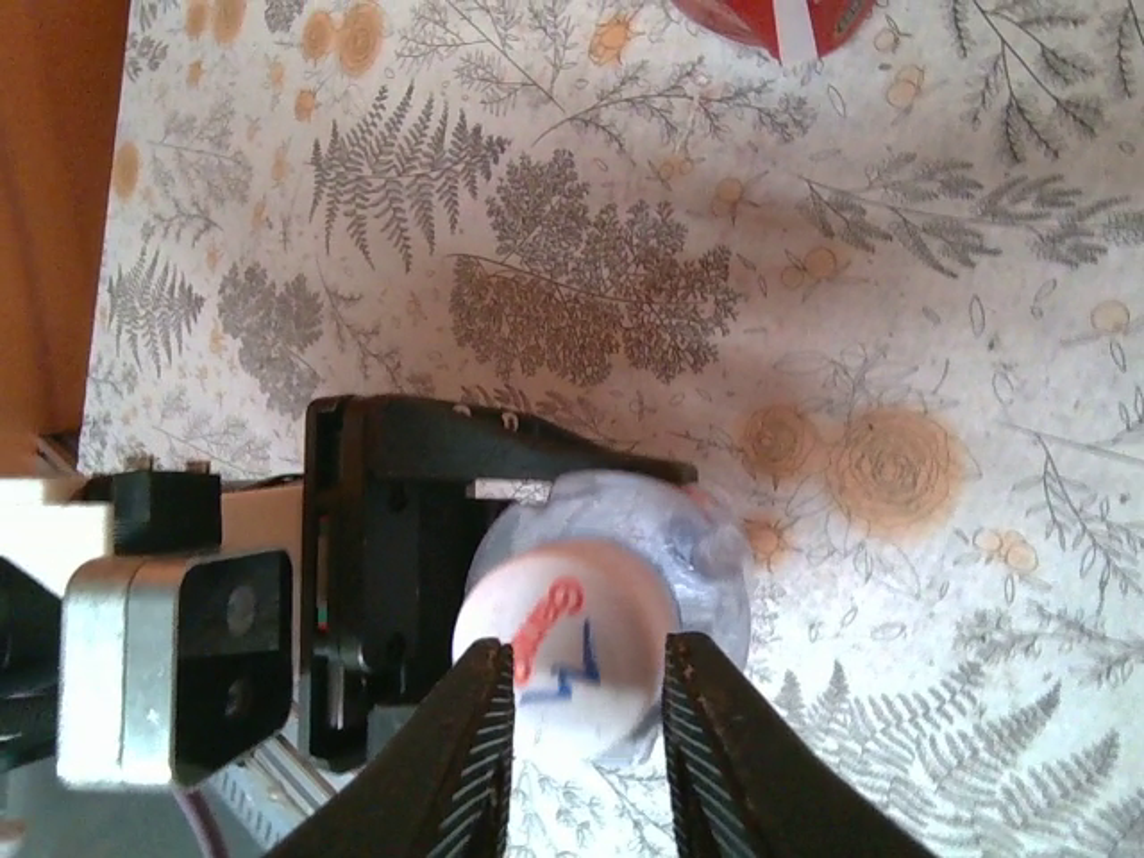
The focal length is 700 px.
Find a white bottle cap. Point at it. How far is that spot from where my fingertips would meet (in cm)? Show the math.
Where the fingertips would meet: at (589, 668), depth ≈ 9.6 cm
White bottle cap: at (585, 612), depth ≈ 10.3 cm
Forward = object depth − fingertip depth = 10.3 − 9.6 = 0.7 cm
Right of the fingertips ≈ 0.0 cm
Down from the fingertips ≈ -0.6 cm
Straight-line distance = √(forward² + right² + down²) = √(0.7² + 0.0² + (-0.6)²) = 0.9 cm
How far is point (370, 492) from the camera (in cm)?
18.0
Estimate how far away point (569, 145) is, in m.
0.312
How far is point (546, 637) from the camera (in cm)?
10.3
